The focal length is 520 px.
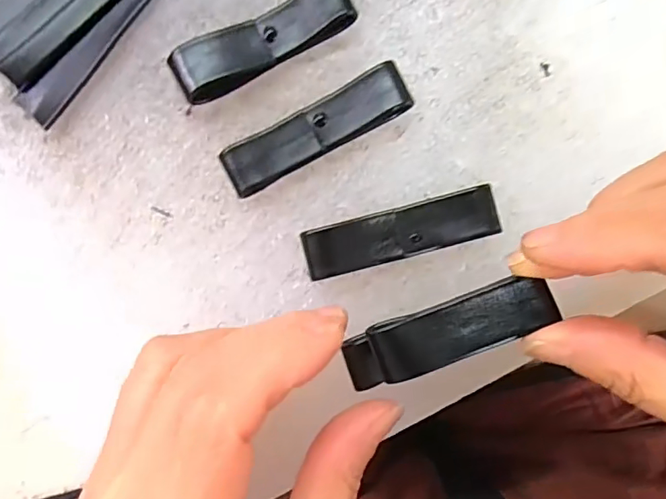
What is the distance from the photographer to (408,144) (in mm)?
176

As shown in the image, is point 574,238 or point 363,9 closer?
point 574,238

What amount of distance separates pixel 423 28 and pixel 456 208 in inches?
2.45

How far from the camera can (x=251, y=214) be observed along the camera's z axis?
17.7 cm

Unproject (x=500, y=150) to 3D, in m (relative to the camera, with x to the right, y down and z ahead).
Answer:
(0.056, -0.033, 0.175)

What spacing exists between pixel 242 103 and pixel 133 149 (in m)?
0.04

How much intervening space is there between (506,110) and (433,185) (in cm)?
3.5

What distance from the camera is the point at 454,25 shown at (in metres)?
0.18

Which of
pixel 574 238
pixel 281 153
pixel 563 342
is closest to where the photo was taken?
pixel 574 238

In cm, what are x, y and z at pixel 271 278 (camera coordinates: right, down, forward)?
(-2.1, 1.0, 17.6)

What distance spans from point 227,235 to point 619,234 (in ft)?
0.38

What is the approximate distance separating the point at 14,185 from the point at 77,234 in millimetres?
28

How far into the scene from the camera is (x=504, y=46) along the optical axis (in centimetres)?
17.5

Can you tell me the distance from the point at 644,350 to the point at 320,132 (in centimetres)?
11.2

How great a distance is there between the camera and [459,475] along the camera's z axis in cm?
28.0

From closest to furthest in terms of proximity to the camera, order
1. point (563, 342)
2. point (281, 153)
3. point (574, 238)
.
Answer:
point (574, 238)
point (563, 342)
point (281, 153)

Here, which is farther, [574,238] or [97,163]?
[97,163]

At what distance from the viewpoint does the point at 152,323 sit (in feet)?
0.58

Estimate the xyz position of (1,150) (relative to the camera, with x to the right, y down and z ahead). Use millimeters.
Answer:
(-115, -34, 181)

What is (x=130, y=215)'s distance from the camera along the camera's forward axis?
179 millimetres

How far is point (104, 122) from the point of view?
180 millimetres

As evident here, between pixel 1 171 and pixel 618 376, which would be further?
pixel 1 171

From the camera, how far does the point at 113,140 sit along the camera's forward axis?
0.18m
